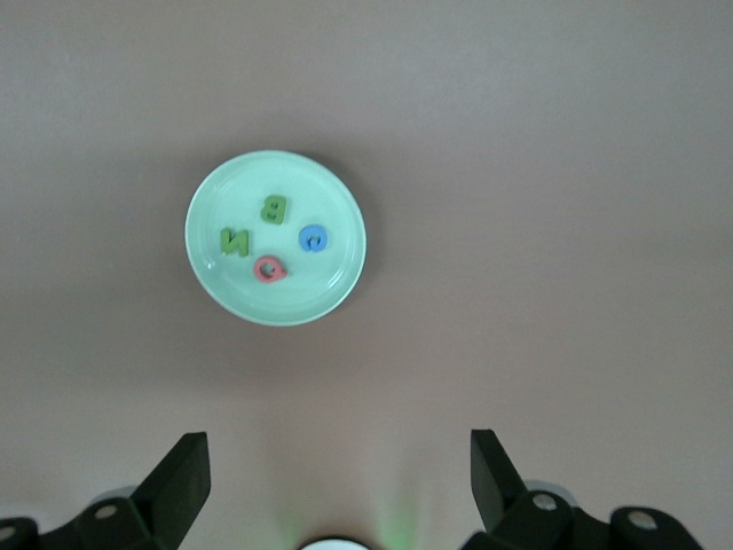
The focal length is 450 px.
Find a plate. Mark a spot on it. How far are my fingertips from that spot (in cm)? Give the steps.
Where the fingertips would meet: at (339, 438), depth ≈ 16.4 cm
Plate: at (276, 234), depth ≈ 50.7 cm
Ahead = object depth − fingertip depth = 50.7 − 16.4 = 34.3 cm
Right of the fingertips ≈ -9.5 cm
Down from the fingertips ≈ -10.8 cm
Straight-line distance = √(ahead² + right² + down²) = √(34.3² + (-9.5)² + (-10.8)²) = 37.2 cm
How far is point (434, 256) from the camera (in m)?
0.52
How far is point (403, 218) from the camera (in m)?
0.50
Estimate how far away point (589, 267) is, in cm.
52.2
